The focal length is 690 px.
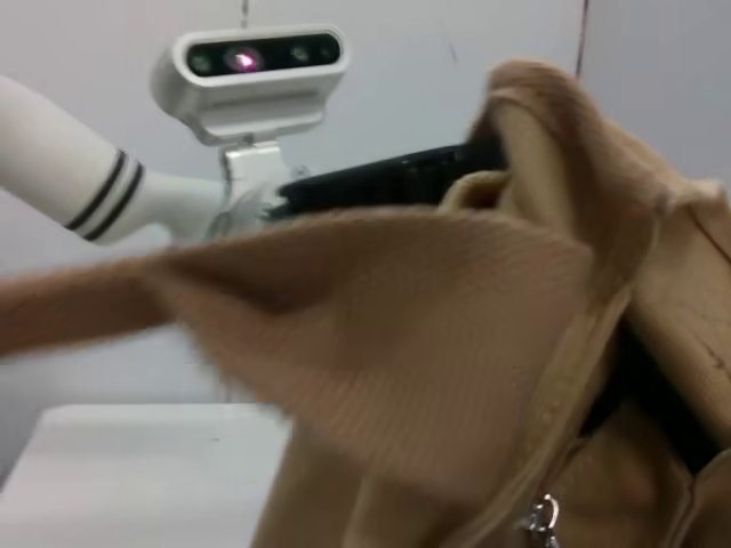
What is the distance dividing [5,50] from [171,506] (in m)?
0.45

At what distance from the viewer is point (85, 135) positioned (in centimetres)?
39.8

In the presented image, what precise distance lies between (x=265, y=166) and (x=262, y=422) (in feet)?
1.42

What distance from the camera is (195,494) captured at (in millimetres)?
556

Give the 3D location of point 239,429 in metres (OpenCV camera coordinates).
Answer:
(-0.131, 0.151, 0.677)

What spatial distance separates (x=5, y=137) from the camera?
370mm

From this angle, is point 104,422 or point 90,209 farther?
point 104,422

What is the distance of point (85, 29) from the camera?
67.2cm

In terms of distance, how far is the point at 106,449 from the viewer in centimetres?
61.3

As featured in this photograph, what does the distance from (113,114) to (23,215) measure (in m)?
0.13

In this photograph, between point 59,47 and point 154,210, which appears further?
point 59,47

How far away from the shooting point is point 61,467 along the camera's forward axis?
57.4cm

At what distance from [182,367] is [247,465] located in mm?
165

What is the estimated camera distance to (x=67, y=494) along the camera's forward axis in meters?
0.54

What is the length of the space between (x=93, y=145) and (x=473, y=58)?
504mm

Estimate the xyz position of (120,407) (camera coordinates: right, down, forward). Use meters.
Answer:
(-0.252, 0.131, 0.695)

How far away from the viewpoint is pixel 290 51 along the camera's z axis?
303 mm

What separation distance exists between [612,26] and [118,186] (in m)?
0.59

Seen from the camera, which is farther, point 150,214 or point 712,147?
point 712,147

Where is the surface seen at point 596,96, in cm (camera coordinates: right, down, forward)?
(25.3, -20.3, 78.9)

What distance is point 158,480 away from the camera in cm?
57.1
